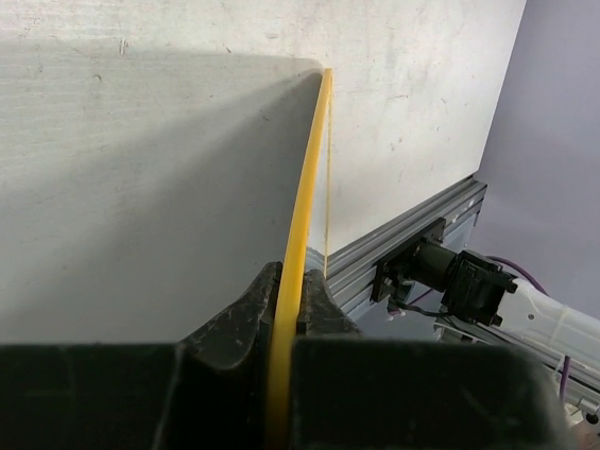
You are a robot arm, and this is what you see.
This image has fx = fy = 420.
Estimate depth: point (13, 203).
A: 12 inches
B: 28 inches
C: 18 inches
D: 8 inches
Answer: D
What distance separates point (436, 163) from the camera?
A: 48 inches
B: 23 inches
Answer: B
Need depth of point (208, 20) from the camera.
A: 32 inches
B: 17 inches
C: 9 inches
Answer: C
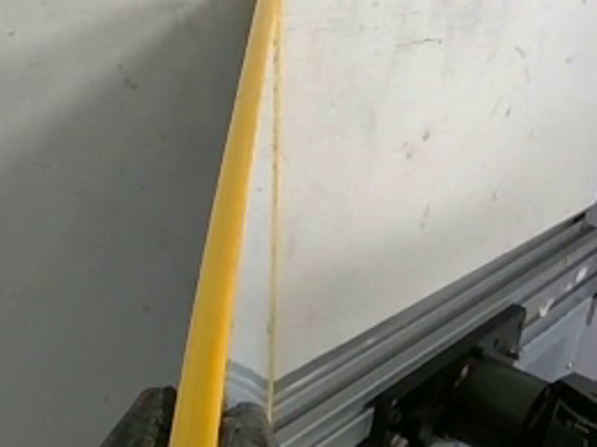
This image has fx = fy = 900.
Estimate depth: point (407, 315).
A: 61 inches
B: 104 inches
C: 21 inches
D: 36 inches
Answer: C
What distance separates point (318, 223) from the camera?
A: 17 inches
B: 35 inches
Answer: A
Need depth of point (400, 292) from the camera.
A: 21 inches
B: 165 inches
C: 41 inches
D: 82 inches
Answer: A
